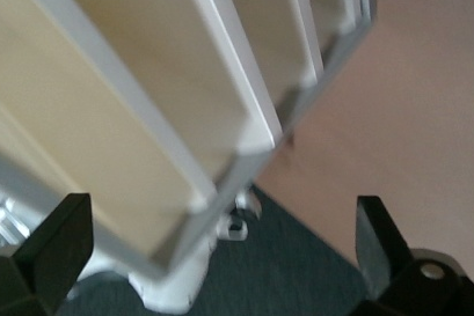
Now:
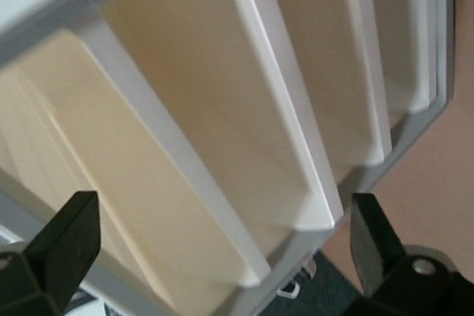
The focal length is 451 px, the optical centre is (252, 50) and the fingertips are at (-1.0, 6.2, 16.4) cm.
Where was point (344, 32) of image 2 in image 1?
out of view
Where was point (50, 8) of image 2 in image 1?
out of view
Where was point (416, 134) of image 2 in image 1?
[346, 54]
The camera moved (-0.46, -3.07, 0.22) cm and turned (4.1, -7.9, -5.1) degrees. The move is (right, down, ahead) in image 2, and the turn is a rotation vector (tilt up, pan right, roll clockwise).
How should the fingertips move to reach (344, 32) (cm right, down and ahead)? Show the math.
In image 1: out of view, so can't triangulate
Depth ≈ 28.8 cm
Right of the camera = (x − centre x) × depth / focal length = (344 − 252) × 28.8 / 451 = 5.9 cm
Down from the camera = (y − centre y) × depth / focal length = (32 − 50) × 28.8 / 451 = -1.1 cm
Offset = (right, down, depth) − fingertips = (5.9, -1.1, 28.8) − (-1.0, 6.2, 16.4) = (6.9, -7.3, 12.4) cm
Would the fingertips close on that exact spot? no
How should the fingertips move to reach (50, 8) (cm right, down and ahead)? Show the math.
In image 1: out of view, so can't triangulate
Depth ≈ 14.5 cm
Right of the camera = (x − centre x) × depth / focal length = (50 − 252) × 14.5 / 451 = -6.5 cm
Down from the camera = (y − centre y) × depth / focal length = (8 − 50) × 14.5 / 451 = -1.4 cm
Offset = (right, down, depth) − fingertips = (-6.5, -1.4, 14.5) − (-1.0, 6.2, 16.4) = (-5.5, -7.6, -1.9) cm
Would the fingertips close on that exact spot? no
